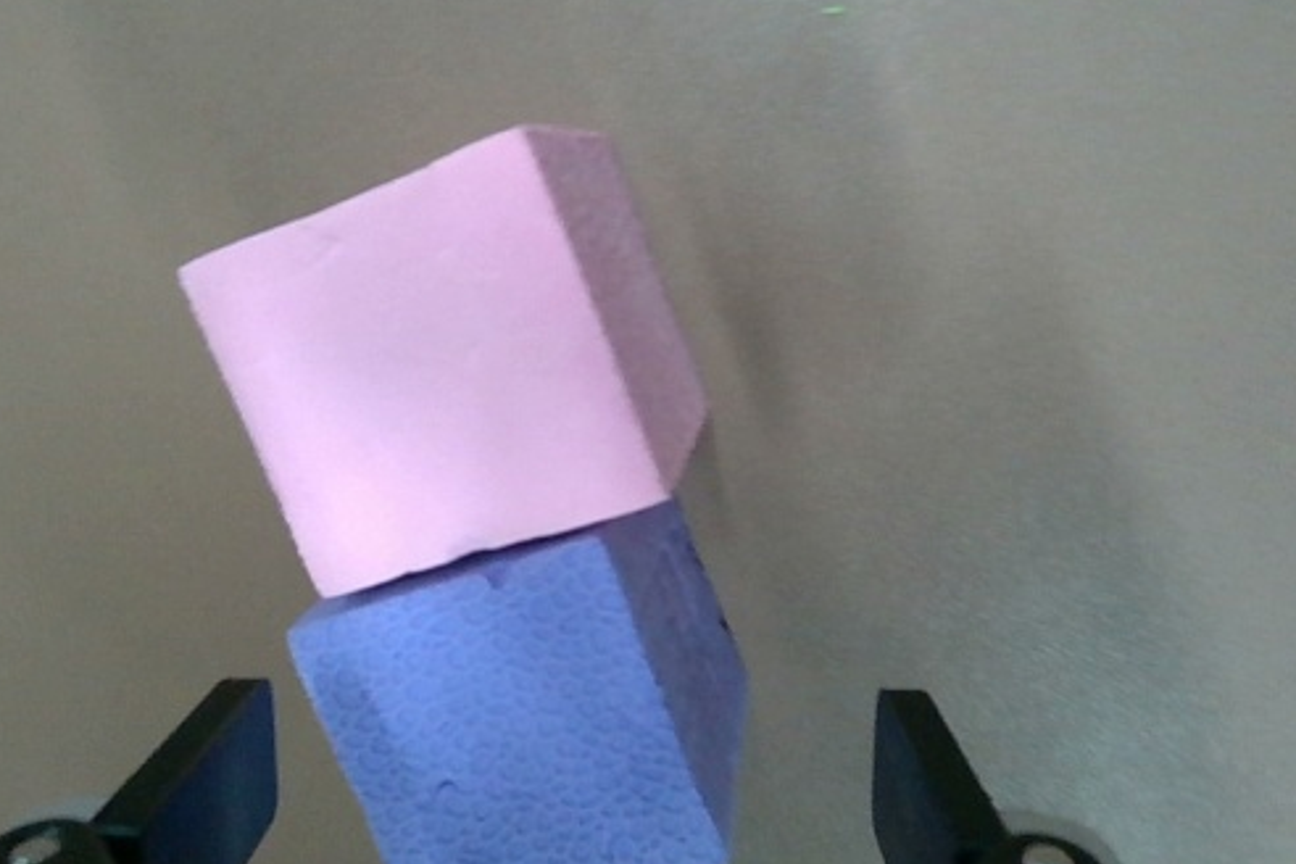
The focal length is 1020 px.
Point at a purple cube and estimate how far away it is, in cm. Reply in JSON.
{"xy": [530, 728], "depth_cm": 16.6}
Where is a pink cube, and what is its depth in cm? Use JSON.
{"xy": [435, 396], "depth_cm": 15.7}
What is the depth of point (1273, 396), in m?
0.193
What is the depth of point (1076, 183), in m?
0.192
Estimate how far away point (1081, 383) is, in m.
0.199
